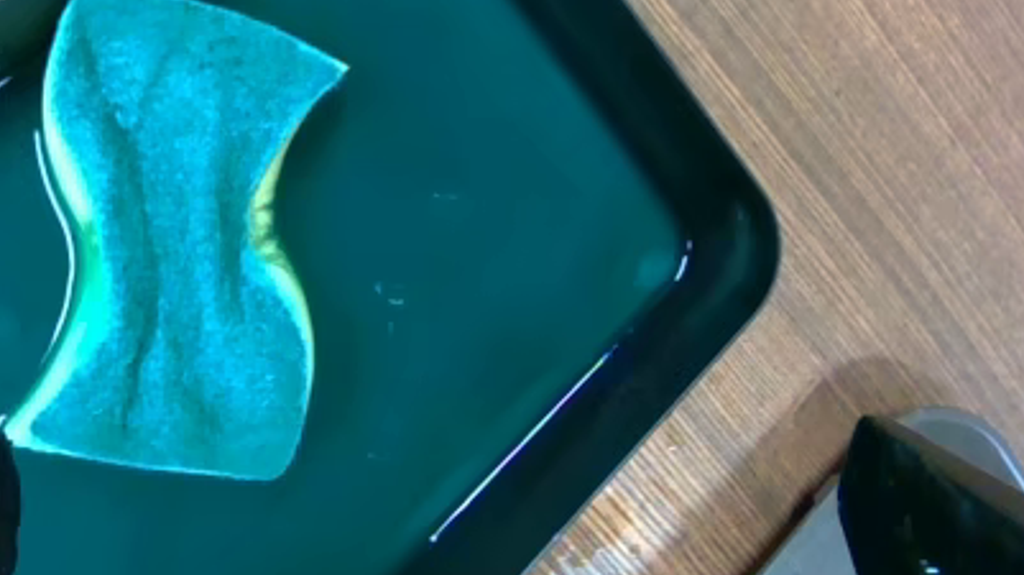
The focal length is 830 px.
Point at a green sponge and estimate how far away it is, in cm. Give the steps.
Pixel: (182, 88)
Endpoints: (151, 469), (203, 4)
Size in pixels = sqrt((203 - 151)^2 + (469 - 4)^2) = 468 px
True size ≈ 10.9 cm
Distance from the camera = focal length * true size / size in pixels = 830 * 10.9 / 468 = 19.3 cm
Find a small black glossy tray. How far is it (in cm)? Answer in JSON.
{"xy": [527, 223], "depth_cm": 25.8}
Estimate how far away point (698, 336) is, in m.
0.242
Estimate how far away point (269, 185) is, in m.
0.204
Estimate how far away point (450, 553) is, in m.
0.233
